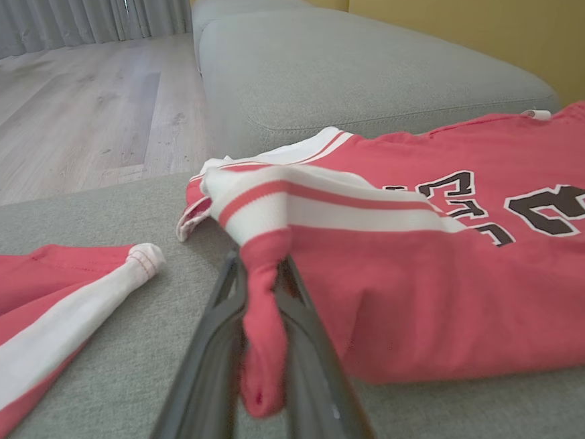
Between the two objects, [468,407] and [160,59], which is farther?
[160,59]

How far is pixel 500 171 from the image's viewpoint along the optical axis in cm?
25.6

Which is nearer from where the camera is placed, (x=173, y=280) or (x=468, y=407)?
(x=468, y=407)

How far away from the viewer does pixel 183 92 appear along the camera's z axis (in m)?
1.610

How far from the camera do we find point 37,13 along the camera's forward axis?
8.380ft

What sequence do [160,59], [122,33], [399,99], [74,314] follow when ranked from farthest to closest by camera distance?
[122,33]
[160,59]
[399,99]
[74,314]

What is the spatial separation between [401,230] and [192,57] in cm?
245.2

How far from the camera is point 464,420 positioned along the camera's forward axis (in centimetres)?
12.4

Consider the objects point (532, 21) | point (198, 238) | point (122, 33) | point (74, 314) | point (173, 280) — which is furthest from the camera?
point (122, 33)

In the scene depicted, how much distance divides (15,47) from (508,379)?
12.719 feet

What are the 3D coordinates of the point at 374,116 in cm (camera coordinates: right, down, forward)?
(11.6, -14.6, 48.4)

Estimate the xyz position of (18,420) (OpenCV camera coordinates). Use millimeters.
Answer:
(-110, 81, 115)

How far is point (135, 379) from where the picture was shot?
13.2 cm

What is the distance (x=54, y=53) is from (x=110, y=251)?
3.375 m

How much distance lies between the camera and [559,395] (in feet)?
0.430

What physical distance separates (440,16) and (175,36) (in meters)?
2.661

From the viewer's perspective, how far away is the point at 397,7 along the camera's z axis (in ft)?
3.449

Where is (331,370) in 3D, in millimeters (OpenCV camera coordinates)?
(8, 30, 65)

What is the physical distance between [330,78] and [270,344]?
53.2cm

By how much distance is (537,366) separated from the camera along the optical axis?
0.134 m

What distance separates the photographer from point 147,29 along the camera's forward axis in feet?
9.438

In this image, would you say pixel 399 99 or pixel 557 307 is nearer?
pixel 557 307

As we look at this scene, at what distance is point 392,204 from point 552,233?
0.412 ft
